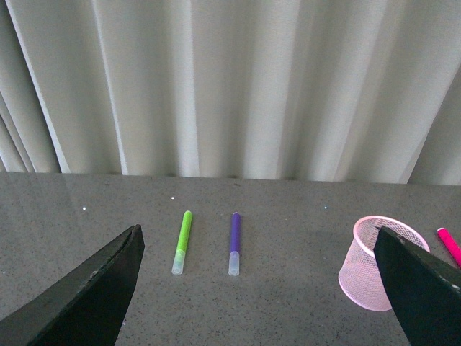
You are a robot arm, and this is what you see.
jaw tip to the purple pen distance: 36 cm.
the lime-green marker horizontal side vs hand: Left.
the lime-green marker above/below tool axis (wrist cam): Down by 26 cm.
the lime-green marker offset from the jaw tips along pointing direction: 23 cm.
